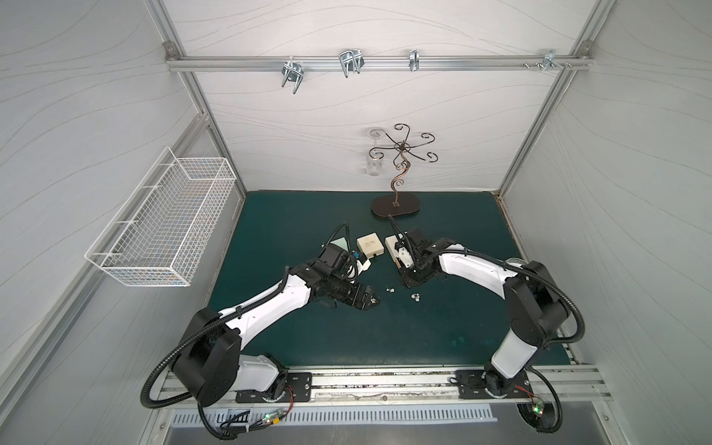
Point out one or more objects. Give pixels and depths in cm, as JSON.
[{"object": "white wire basket", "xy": [194, 193], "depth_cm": 79.0}, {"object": "bronze swirl jewelry stand", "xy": [403, 157], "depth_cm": 98.8}, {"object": "white slotted cable duct", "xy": [474, 414], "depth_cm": 71.7}]
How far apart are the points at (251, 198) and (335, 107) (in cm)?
57.9
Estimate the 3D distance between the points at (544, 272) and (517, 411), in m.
0.469
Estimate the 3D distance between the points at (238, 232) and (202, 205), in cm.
48.2
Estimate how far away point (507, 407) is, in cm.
72.3
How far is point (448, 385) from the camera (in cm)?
76.5
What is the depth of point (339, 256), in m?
0.674
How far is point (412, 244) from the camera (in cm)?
74.6
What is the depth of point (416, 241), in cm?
74.4
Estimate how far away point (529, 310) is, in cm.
47.2
